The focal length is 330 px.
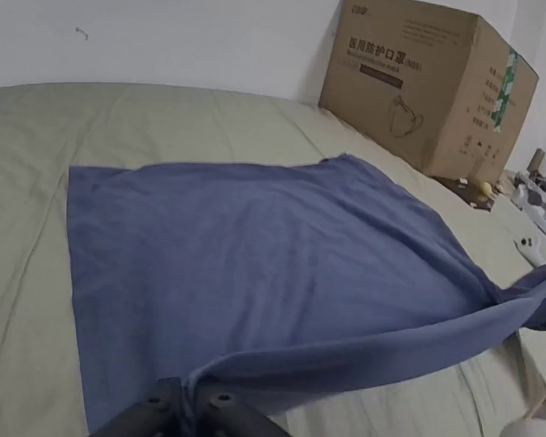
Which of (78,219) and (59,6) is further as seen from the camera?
(59,6)

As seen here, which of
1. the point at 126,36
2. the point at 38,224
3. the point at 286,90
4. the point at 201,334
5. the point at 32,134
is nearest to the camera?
the point at 201,334

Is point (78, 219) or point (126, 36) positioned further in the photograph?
point (126, 36)

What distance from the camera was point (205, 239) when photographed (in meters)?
0.37

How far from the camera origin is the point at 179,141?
0.61m

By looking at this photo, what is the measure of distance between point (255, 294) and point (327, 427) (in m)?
0.14

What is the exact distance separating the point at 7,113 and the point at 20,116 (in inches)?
1.93

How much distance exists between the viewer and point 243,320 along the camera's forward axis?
11.33 inches

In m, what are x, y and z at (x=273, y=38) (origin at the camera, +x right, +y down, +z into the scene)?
(0.034, -0.661, 1.130)

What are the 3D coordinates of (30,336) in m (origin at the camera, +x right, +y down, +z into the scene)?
(-0.186, 0.093, 0.201)

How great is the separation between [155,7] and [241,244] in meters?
0.92

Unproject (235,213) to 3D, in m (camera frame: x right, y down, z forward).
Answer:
(-0.048, -0.007, 0.432)

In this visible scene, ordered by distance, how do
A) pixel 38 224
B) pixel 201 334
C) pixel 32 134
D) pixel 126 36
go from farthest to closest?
pixel 126 36, pixel 32 134, pixel 38 224, pixel 201 334

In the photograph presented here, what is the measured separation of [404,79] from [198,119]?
2.217 feet

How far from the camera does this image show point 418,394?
282mm

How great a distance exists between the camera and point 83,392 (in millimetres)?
182

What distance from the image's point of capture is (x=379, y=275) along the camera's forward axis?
0.42m

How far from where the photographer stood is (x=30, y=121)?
547 mm

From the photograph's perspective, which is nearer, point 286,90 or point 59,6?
point 59,6

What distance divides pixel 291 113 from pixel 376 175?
468 millimetres

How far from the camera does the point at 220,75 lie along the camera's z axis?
1121 millimetres

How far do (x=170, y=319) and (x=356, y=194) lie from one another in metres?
0.43

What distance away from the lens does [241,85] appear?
3.862 feet
